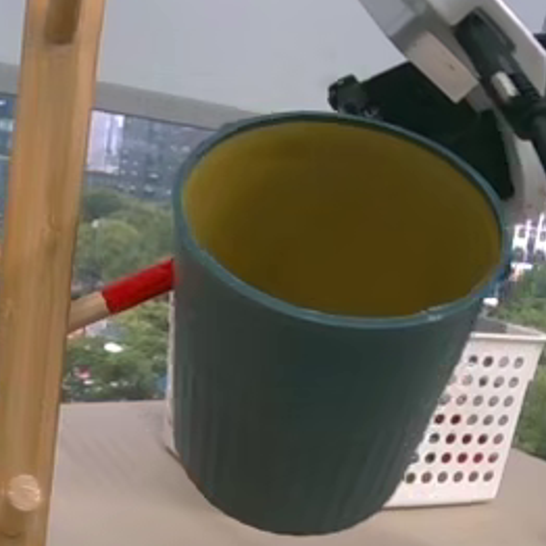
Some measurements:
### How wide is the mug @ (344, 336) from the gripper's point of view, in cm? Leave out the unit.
7.2

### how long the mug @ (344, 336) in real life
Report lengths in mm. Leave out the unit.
113

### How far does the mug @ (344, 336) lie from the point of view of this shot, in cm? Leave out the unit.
17.8

